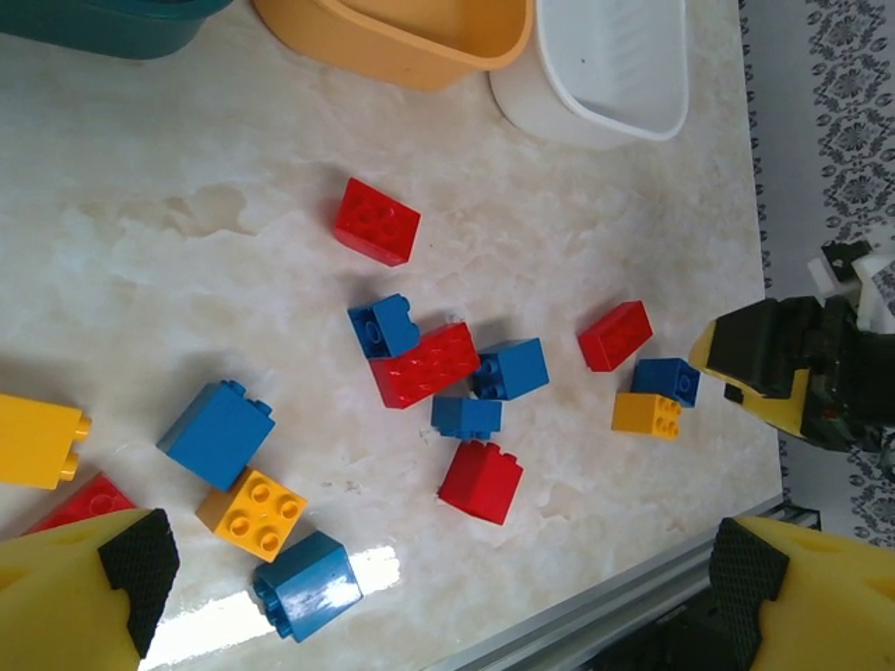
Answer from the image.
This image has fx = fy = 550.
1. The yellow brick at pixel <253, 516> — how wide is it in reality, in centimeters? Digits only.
3.9
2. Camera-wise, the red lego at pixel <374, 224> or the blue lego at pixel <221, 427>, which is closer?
blue lego
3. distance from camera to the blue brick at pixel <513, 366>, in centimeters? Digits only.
34.9
